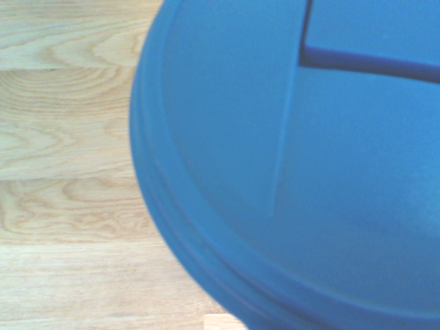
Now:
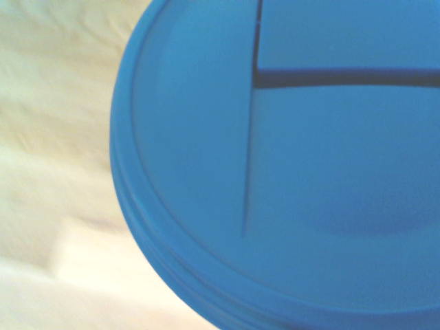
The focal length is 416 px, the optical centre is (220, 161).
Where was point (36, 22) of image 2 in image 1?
[85, 63]
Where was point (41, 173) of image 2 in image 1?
[153, 260]
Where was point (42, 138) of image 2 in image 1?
[140, 210]
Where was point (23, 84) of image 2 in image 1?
[92, 146]
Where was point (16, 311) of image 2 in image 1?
out of view
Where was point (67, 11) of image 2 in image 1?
[118, 39]
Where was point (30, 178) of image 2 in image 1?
[141, 271]
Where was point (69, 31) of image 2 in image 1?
[129, 63]
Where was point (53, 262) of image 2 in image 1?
out of view
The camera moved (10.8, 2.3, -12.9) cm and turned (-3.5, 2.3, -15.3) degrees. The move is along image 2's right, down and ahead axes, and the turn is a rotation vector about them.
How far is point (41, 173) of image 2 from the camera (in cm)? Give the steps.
Match in image 1: (153, 260)
Lens distortion: small
Corrected for the turn = (153, 260) rotated by (3.5, -2.3, 15.3) degrees = (116, 211)
Parallax in x = 116 - 41 = 75 px
Pixels from centre = 116 - 220 = -104 px
Depth = (focal length * move right - pixels from centre * move ahead) / parallax = (416 * 10.8 - (-104) * (-12.9)) / 75 = (4492.8 - 1341.6) / 75 = 3151.2 / 75 = 42.0 cm
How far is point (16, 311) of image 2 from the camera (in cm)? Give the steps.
Match in image 1: out of view, so can't triangulate
Depth by eye ~ 38.0 cm
